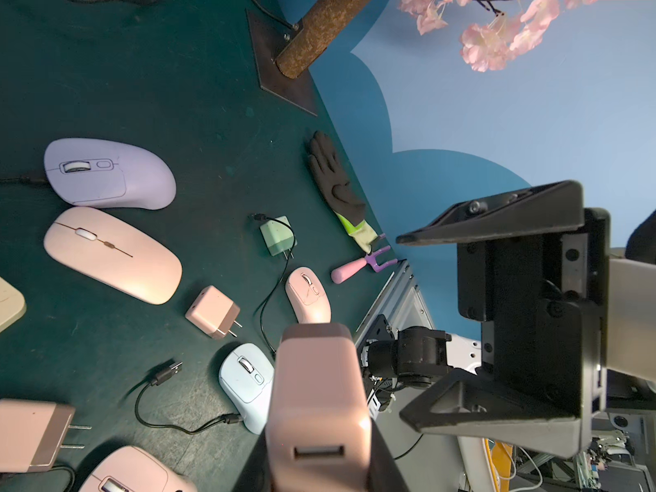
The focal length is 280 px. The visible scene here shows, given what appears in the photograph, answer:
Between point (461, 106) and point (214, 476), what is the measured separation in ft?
2.23

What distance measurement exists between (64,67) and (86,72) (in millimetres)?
16

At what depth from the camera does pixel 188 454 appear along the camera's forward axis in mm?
262

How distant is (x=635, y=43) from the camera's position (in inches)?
17.46

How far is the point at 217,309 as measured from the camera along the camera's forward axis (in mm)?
298

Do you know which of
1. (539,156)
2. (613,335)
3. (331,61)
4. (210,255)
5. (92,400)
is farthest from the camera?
(331,61)

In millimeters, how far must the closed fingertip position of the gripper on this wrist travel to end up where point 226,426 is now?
271

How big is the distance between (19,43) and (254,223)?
0.27 meters

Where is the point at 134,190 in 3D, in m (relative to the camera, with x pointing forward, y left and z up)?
(0.267, 0.191, 0.050)

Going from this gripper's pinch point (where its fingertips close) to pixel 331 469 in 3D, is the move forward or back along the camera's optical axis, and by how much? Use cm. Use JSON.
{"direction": "back", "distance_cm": 2.5}

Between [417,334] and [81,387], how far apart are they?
1.387 feet

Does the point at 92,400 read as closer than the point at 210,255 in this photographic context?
Yes

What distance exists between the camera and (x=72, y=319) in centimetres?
22.6

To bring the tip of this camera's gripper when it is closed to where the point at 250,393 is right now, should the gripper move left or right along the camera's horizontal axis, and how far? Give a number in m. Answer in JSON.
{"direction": "left", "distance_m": 0.084}

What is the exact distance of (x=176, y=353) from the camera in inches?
10.97

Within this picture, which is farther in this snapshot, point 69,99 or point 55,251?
point 69,99

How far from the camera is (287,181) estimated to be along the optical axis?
18.57 inches

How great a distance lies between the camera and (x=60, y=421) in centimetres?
18.6

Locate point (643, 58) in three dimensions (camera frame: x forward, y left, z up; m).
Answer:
(0.445, -0.462, 0.256)

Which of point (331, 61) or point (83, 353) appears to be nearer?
point (83, 353)

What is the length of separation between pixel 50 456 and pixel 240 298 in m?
0.21

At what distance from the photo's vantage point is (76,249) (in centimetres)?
22.6

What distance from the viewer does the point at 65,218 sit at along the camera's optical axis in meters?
0.23

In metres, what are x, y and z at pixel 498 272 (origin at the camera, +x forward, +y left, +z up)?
(0.172, -0.104, -0.016)

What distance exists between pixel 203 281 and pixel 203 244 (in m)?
0.04

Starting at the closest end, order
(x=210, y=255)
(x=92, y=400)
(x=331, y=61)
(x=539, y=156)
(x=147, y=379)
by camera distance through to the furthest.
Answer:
1. (x=92, y=400)
2. (x=147, y=379)
3. (x=210, y=255)
4. (x=539, y=156)
5. (x=331, y=61)

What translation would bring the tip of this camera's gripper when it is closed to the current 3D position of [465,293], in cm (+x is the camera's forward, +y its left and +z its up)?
(9.5, -9.5, 2.7)
